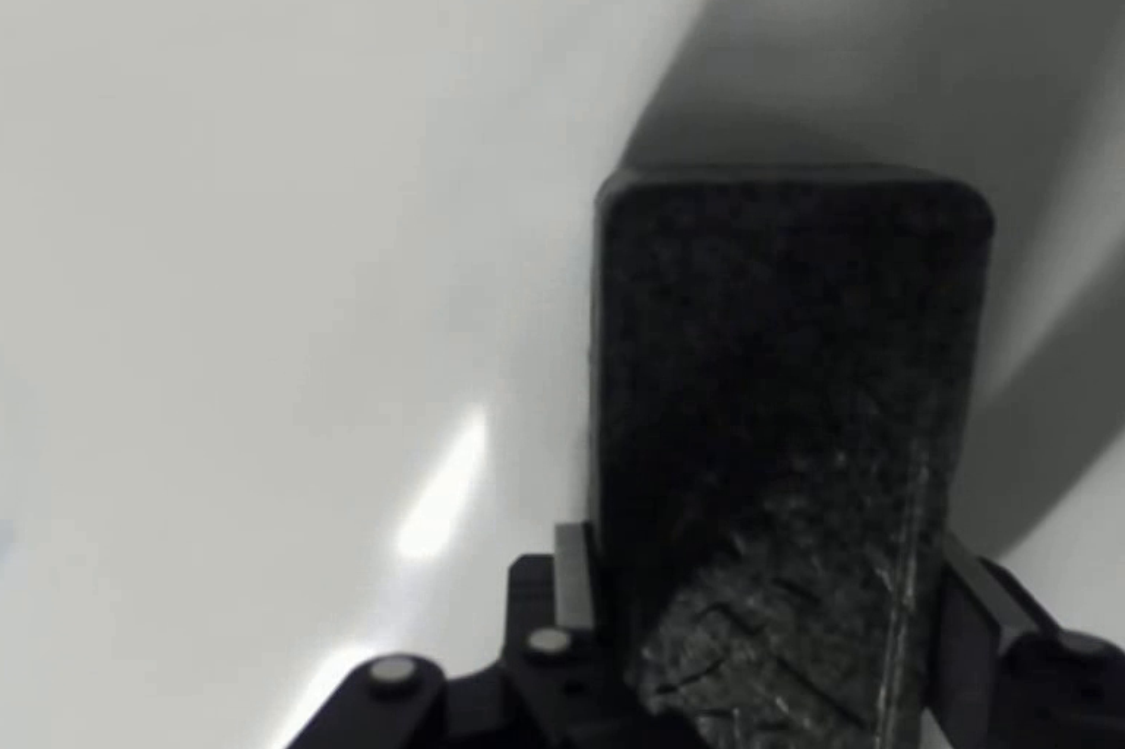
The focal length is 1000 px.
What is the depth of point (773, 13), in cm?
15.1
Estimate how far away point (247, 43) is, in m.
0.154
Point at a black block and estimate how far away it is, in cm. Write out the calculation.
Pixel: (784, 419)
Edges: (592, 457), (947, 503)
Size in the image = √((947 − 592)² + (503 − 457)²) = 358 px
True size ≈ 5.1 cm
Depth = focal length × true size / size in the image = 1000 × 5.1 / 358 = 14.2 cm
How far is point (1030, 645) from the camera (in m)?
0.127
